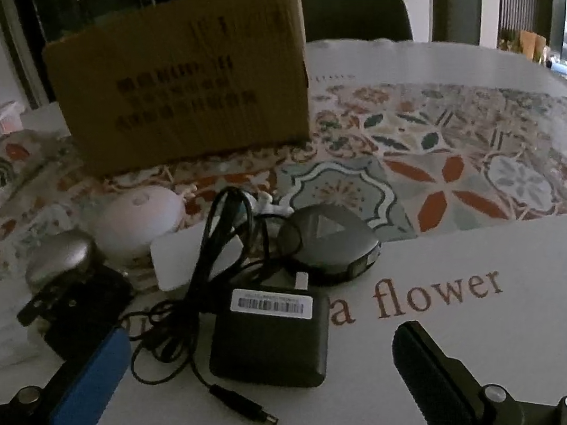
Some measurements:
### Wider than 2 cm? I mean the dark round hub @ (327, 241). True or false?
true

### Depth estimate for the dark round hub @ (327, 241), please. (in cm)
It's about 17.5 cm away.

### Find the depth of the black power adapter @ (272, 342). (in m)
About 0.135 m from the camera.

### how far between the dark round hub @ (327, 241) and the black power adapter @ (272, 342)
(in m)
That's roughly 0.066 m.

